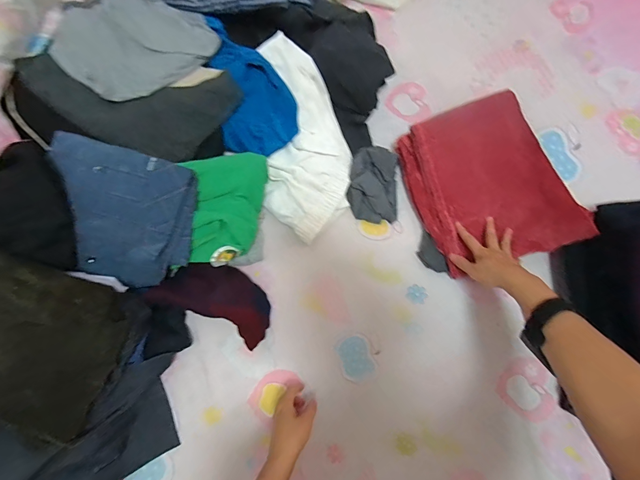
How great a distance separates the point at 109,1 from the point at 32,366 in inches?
25.04

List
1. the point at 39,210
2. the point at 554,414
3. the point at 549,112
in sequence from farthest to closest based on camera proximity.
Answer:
the point at 549,112
the point at 554,414
the point at 39,210

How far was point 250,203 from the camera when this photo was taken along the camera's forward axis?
584 mm

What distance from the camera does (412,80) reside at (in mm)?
715

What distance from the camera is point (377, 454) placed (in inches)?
21.50

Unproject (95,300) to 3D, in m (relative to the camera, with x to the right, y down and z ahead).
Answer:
(-0.339, 0.092, 0.478)

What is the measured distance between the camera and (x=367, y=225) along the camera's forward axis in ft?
2.109

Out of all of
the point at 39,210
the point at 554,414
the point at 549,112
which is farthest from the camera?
the point at 549,112

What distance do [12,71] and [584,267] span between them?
1010 mm

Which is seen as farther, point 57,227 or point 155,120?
point 155,120

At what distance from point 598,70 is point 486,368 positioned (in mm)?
720

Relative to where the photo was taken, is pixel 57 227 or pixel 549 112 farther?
pixel 549 112

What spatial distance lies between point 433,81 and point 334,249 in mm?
452

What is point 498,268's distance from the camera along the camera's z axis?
1.619 ft

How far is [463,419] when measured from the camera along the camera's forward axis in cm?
56.5

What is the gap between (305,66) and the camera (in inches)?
24.37

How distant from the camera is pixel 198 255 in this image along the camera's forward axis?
0.569 metres

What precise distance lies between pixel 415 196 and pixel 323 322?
304mm

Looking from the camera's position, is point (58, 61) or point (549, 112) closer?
point (58, 61)

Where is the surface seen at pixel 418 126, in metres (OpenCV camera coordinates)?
(0.184, -0.212, 0.594)

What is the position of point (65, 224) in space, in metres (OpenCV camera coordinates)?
(-0.416, -0.025, 0.517)

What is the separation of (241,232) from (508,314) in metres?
0.522

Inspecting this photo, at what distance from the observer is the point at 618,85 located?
2.338ft
